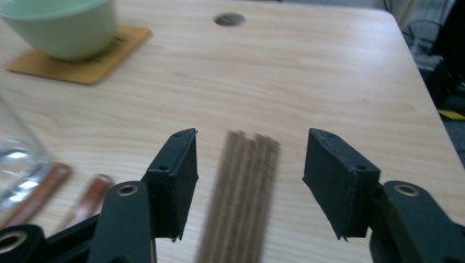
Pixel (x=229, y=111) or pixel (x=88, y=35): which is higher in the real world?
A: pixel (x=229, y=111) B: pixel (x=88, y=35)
B
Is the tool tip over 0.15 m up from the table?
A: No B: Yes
A
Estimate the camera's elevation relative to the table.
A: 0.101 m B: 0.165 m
B
